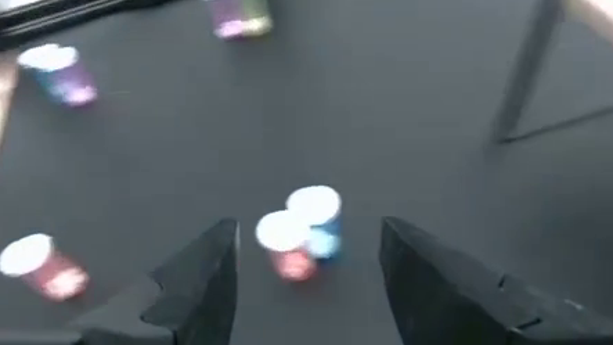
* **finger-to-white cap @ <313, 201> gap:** 18.5 cm
